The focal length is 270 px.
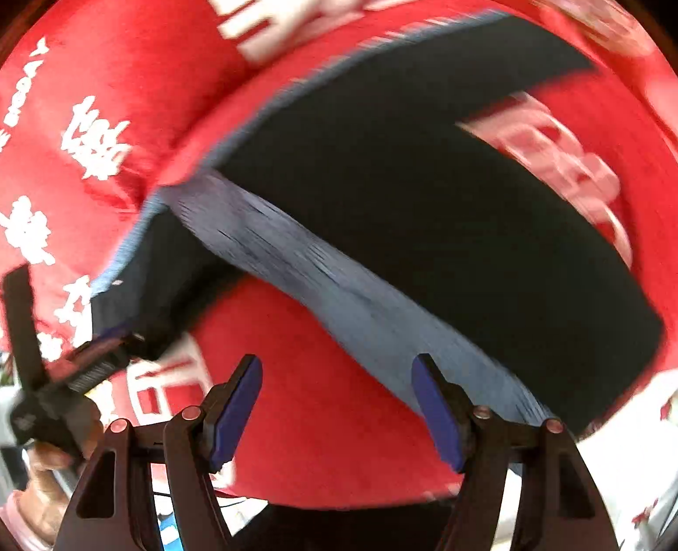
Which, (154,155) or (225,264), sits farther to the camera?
(154,155)

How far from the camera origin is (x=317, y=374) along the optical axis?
0.17 meters

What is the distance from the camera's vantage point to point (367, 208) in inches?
6.51

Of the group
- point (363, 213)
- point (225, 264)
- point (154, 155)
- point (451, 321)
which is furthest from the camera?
point (154, 155)

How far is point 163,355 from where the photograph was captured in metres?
0.25

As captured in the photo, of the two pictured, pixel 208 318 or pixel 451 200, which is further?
pixel 208 318

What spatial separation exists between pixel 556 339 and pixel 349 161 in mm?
173

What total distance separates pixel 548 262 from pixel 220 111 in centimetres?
40.2

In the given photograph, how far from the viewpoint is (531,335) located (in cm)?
11.3

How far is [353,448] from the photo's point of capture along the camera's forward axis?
15.4 centimetres

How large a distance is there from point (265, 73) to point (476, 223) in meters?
0.33

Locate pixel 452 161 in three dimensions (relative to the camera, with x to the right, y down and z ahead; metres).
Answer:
(0.071, -0.073, 0.148)

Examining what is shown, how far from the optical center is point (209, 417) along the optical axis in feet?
0.22

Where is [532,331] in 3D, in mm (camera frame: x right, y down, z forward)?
(103, 28, 113)

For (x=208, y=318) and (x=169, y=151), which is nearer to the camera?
(x=208, y=318)

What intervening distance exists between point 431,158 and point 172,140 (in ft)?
1.19

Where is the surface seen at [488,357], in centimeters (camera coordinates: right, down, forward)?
(7.9, 4.2, 12.1)

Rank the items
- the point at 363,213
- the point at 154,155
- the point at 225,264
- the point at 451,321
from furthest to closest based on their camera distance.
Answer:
the point at 154,155
the point at 225,264
the point at 363,213
the point at 451,321

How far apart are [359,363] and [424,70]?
9.06 inches

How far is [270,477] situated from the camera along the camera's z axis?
0.591 feet

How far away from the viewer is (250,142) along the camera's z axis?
0.735ft

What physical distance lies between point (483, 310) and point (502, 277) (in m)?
0.02

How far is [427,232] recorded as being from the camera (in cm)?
14.7
